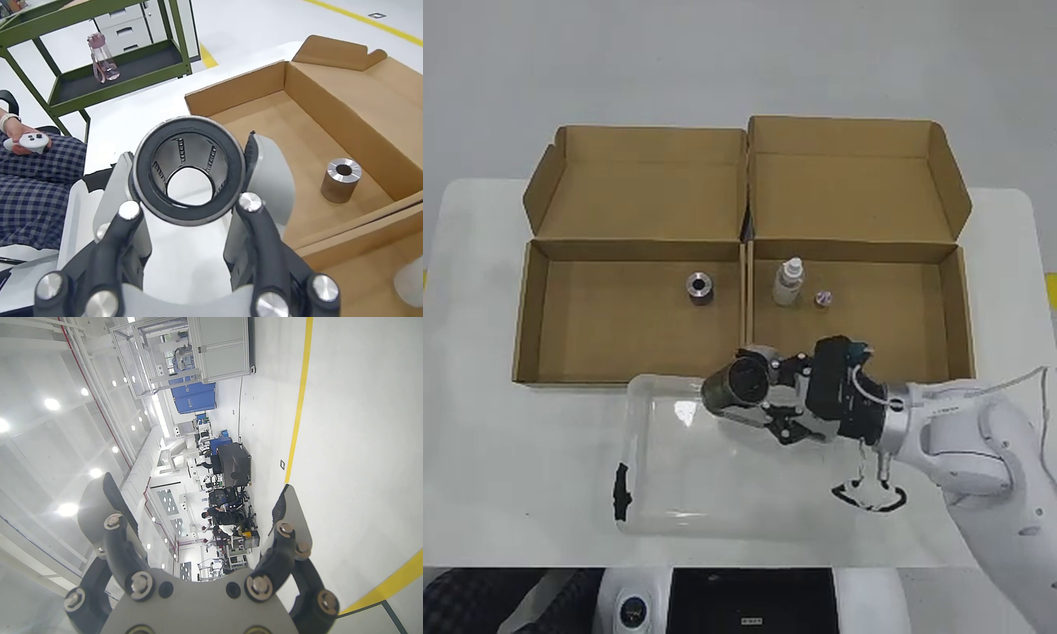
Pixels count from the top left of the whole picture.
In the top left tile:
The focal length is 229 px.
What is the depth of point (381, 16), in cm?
189.2
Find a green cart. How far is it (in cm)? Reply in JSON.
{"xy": [85, 10], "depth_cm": 77.1}
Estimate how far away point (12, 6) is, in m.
4.895
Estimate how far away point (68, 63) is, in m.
2.552
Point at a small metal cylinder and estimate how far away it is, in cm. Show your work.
Pixel: (341, 180)
Endpoints: (324, 175), (356, 185)
Span in the image = sqrt((356 - 324)^2 + (185 - 175)^2) = 34 px
Physical span ≈ 3.8 cm
Distance from the camera = focal length * physical span / span in the image = 229 * 3.8 / 34 = 25.6 cm
